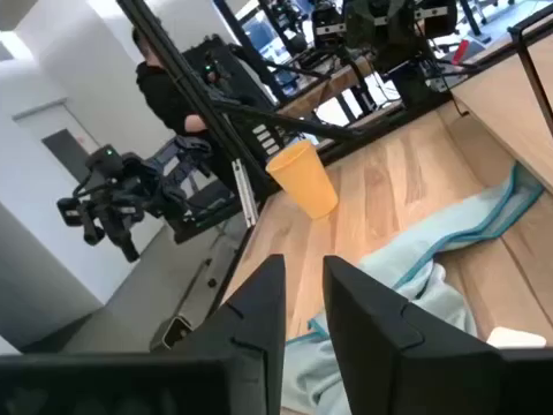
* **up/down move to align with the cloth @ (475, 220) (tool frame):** Down: 7.9 cm.
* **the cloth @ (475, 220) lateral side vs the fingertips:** Right.
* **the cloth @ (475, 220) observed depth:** 34.6 cm.
